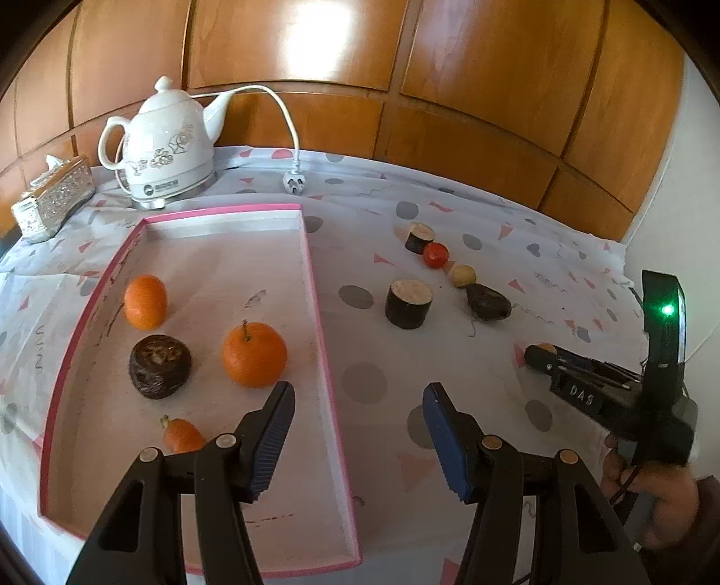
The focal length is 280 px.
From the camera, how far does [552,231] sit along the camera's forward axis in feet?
1.564

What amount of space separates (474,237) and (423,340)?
0.225 m

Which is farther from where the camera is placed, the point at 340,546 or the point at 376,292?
the point at 376,292

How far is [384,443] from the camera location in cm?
15.2

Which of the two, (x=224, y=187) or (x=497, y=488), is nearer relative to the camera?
(x=497, y=488)

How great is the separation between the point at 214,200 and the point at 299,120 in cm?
23.1

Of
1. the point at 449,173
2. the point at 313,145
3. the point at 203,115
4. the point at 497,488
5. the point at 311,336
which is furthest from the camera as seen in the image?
the point at 449,173

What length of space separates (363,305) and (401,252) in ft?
0.337

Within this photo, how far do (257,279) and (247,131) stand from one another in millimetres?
361

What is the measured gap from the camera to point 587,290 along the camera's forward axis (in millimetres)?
364

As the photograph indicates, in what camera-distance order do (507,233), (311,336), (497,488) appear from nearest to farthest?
(497,488) < (311,336) < (507,233)

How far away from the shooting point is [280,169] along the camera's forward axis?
1.352 ft

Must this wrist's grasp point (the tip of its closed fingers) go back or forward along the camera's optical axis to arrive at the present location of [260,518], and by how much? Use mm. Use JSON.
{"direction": "back", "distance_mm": 23}

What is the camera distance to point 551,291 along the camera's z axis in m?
0.325

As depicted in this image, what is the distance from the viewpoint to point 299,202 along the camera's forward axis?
0.310 meters

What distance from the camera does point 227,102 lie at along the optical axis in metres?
0.282

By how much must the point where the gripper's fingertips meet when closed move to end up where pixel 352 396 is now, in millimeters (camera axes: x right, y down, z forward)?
(-3, 19, 40)

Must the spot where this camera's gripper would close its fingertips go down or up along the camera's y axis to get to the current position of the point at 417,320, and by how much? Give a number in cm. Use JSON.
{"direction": "up", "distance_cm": 2.9}

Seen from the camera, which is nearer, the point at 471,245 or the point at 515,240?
the point at 471,245

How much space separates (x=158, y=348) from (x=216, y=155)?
419 millimetres

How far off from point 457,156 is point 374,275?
36.2cm

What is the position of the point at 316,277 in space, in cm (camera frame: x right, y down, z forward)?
(-3.6, -3.1, 24.0)

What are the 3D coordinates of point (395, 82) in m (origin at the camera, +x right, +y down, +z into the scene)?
(0.065, -0.391, 0.345)

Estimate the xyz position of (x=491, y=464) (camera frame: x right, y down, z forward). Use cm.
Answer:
(3.9, 4.5, 6.6)

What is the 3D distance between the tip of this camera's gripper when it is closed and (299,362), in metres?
0.062

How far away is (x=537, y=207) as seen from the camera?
1.637 ft

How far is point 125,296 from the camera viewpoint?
147 millimetres
